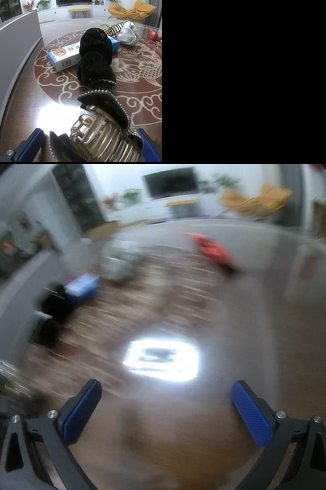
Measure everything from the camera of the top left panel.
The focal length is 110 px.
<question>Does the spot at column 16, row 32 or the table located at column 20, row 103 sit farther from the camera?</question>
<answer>spot at column 16, row 32</answer>
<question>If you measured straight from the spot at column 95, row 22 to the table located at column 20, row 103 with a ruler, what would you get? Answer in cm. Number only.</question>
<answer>41.8</answer>
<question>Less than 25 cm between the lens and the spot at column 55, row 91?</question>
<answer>Yes.</answer>
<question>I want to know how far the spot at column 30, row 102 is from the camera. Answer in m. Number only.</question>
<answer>0.143</answer>
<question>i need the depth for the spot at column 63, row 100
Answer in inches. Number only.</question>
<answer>5.6</answer>
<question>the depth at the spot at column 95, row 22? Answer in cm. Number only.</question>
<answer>41.2</answer>
